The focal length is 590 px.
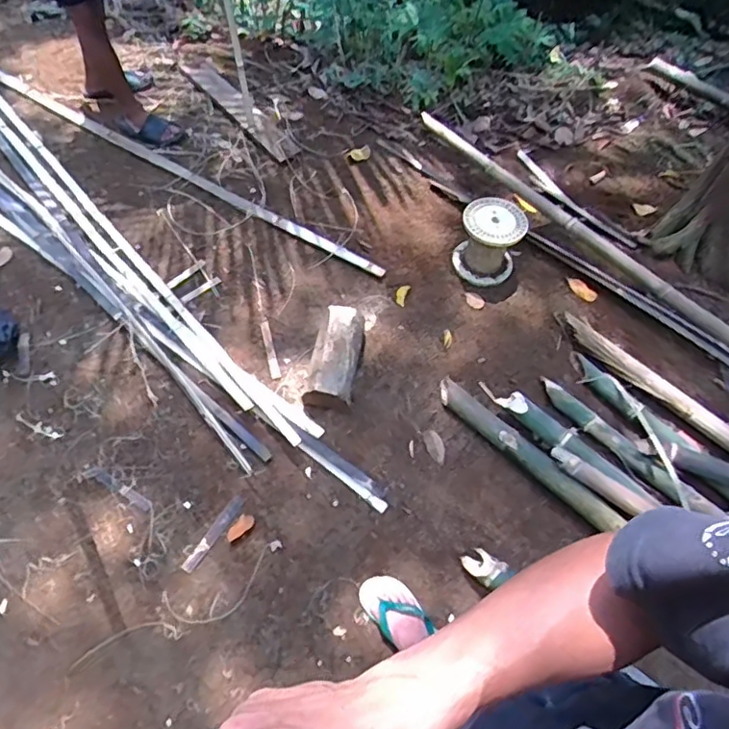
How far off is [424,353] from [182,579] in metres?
0.903

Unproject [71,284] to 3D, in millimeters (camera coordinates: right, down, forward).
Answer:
(-908, -249, 1839)

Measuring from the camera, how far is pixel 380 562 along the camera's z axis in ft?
4.819

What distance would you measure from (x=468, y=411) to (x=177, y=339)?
866mm

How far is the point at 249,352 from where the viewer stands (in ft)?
5.772

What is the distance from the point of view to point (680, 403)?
160.1 centimetres

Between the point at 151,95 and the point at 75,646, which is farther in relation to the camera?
the point at 151,95

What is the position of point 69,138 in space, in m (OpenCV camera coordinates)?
(-1.097, -0.839, 2.206)

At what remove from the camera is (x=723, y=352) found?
1.624m

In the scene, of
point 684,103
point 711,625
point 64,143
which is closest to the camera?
point 711,625

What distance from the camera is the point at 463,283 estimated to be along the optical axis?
6.304ft

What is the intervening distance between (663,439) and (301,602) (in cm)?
100.9

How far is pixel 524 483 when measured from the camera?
1562mm

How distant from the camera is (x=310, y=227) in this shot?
201.3cm

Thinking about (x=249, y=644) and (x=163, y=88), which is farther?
(x=163, y=88)

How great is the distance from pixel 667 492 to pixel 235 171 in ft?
5.642

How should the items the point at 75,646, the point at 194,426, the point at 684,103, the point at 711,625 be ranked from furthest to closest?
1. the point at 684,103
2. the point at 194,426
3. the point at 75,646
4. the point at 711,625

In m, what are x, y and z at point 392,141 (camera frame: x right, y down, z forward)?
(0.111, -0.875, 2.330)

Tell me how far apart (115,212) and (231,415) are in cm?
90.0

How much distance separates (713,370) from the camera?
1.615 m

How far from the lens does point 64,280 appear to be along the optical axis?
1842 mm

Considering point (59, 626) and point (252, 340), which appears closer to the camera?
point (59, 626)

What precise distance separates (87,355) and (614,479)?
1.483 metres
